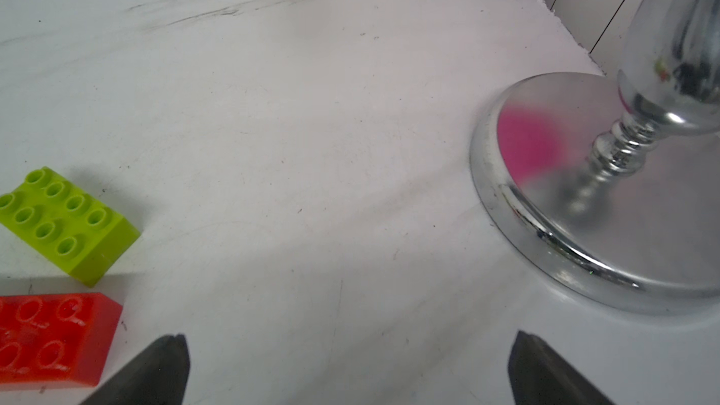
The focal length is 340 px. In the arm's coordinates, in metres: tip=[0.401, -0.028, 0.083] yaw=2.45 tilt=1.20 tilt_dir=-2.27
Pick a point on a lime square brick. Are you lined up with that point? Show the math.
Lime square brick: at (49, 212)
Where the gripper would land, going straight down: (347, 399)
Offset right in the image: about -0.154 m
Offset up in the image: about 0.070 m
Image right, in the arm's axes = (cos(yaw), sin(yaw)) = (cos(2.45), sin(2.45)) = (-0.770, 0.638)
Image up, in the arm's axes = (-sin(yaw), cos(yaw)) = (-0.638, -0.770)
Move = offset right * image right + offset up * image up = -0.154 * (-0.770, 0.638) + 0.070 * (-0.638, -0.770) = (0.074, -0.152) m
New position = tip + move = (0.401, -0.028) + (0.074, -0.152) = (0.475, -0.180) m
Distance to move = sqrt(0.074^2 + (-0.152)^2) = 0.169 m
Lined up (within 0.02 m)? 0.169 >= 0.02, so no
